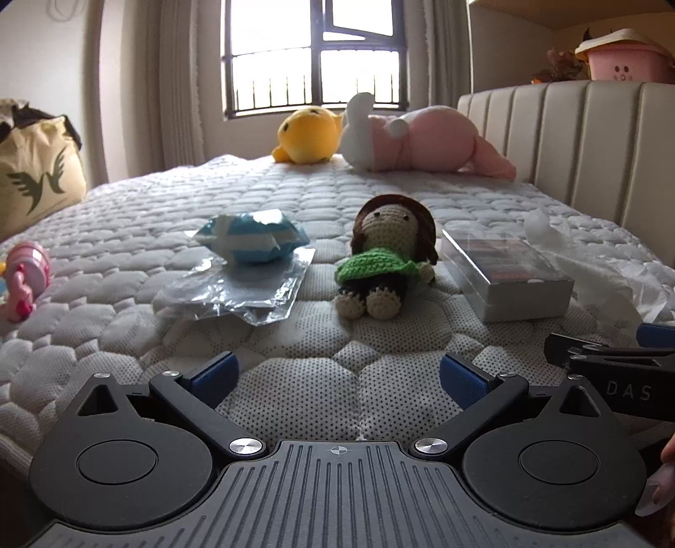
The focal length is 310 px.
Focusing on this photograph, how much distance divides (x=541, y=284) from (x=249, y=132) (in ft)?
7.63

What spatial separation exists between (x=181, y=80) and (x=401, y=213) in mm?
2386

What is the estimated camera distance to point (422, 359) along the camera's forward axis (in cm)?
18.5

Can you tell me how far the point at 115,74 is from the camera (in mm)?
1293

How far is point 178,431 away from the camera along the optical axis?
0.06 meters

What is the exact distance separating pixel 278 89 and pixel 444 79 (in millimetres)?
1207

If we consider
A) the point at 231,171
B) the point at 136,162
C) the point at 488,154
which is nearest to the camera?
the point at 488,154

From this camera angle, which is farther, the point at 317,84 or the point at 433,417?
the point at 317,84

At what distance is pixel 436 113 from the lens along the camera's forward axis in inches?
30.01

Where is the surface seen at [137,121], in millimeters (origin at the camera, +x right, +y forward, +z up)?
(-1454, 1737, 1127)

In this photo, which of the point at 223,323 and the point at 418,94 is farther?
the point at 418,94

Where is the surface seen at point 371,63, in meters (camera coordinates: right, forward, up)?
(0.243, 1.947, 1.583)

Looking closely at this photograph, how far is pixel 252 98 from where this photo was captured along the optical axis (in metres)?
2.05

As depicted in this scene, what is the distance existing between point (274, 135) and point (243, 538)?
2384 mm

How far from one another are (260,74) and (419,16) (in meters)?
1.27

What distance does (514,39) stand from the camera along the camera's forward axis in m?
1.06

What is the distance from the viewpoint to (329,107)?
207.9 centimetres

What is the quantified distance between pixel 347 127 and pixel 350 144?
0.05 m

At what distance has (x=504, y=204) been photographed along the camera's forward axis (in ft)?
1.76

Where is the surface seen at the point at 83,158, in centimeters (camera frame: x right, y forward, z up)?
(-146.4, 127.4, 68.2)

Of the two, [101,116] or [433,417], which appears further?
[101,116]

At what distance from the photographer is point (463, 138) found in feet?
2.52

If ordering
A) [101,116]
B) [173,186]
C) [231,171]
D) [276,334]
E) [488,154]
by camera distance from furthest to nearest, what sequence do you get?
[101,116] → [231,171] → [173,186] → [488,154] → [276,334]
